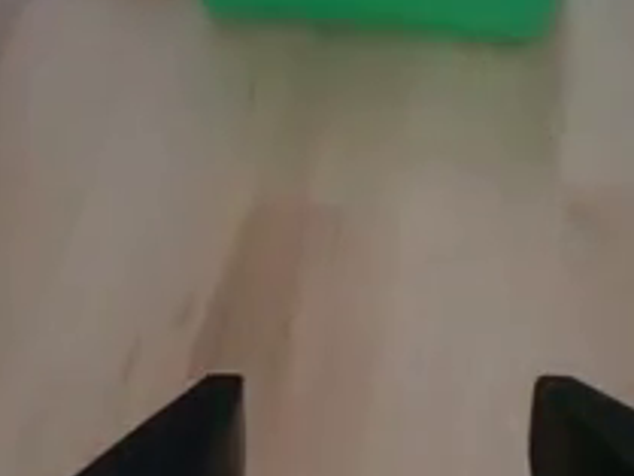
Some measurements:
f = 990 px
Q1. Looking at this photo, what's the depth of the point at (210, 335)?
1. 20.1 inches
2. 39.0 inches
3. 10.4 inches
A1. 3. 10.4 inches

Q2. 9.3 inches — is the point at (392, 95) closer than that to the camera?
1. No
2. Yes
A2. 1. No

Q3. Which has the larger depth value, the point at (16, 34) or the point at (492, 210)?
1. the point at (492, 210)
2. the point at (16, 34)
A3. 2. the point at (16, 34)

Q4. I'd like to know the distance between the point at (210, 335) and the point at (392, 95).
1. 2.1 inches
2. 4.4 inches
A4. 2. 4.4 inches

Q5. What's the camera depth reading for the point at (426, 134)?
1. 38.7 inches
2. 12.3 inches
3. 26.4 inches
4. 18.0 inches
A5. 2. 12.3 inches

